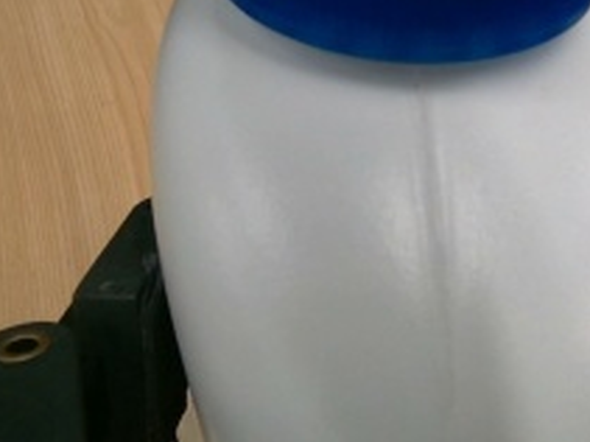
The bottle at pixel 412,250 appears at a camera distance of 58 millimeters.
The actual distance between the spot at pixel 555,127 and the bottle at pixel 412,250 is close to 21 millimeters.
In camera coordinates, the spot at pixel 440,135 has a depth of 60 millimeters.
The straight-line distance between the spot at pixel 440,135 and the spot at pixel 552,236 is 15 millimeters.
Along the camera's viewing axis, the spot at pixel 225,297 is 62 millimeters out.
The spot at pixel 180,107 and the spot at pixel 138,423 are 38 millimeters apart.
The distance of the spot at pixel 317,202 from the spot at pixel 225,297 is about 13 millimeters.
